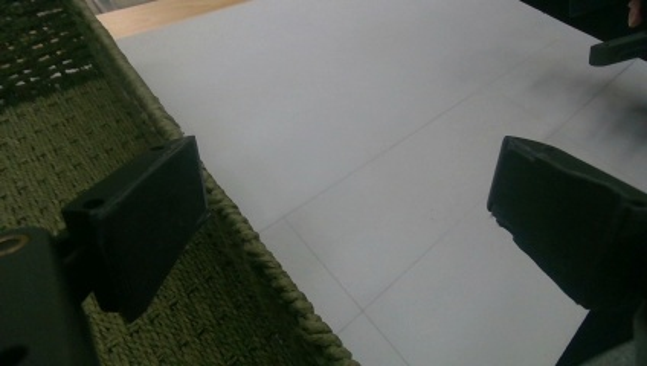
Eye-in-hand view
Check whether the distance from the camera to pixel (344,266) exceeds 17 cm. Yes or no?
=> Yes
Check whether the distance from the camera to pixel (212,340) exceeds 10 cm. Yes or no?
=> Yes
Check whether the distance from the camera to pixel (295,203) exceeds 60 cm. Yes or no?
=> No
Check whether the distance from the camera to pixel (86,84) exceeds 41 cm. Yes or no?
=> No
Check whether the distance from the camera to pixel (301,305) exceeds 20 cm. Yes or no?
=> No
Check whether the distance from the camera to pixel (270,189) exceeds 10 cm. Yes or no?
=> Yes
